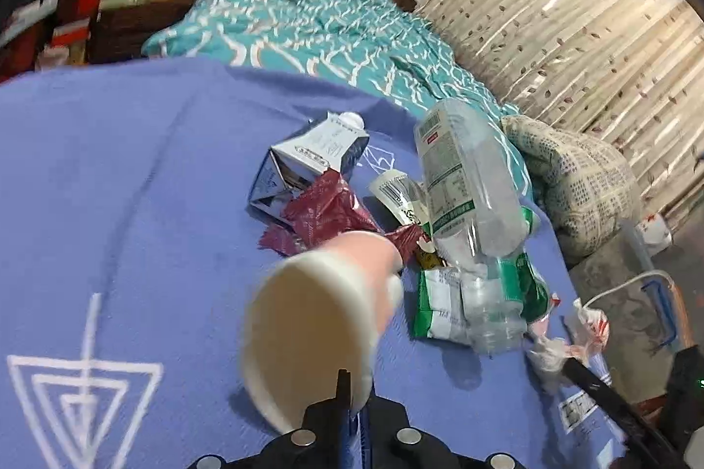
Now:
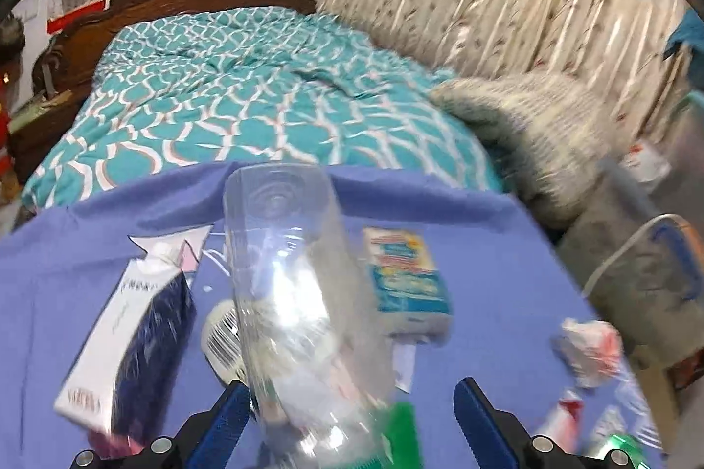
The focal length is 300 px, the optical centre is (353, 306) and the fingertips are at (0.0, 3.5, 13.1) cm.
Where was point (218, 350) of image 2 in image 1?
[391, 194]
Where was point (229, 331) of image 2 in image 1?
[401, 185]
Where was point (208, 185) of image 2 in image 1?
[357, 104]
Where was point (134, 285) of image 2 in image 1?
[340, 124]
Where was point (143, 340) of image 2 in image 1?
[353, 154]
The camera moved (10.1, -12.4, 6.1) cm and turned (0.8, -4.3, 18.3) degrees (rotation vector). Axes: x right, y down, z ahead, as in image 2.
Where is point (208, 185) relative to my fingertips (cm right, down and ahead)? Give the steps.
In image 1: (357, 104)
Lens distortion: too large to triangulate
Depth by eye ~ 27.1 cm
Right of the camera ~ -15.2 cm
Down from the camera ~ -12.7 cm
From the fingertips = (right, down, depth) - fingertips = (-15.2, -12.7, 27.1) - (0.0, 3.5, 13.1) = (-15.2, -16.2, 14.0) cm
Between the fingers? no
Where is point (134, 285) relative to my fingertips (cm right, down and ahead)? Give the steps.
In image 1: (340, 124)
Lens distortion: too large to triangulate
Depth by eye ~ 15.6 cm
Right of the camera ~ -14.1 cm
Down from the camera ~ -1.4 cm
From the fingertips = (right, down, depth) - fingertips = (-14.1, -1.4, 15.6) - (0.0, 3.5, 13.1) = (-14.1, -4.9, 2.5) cm
Between the fingers? no
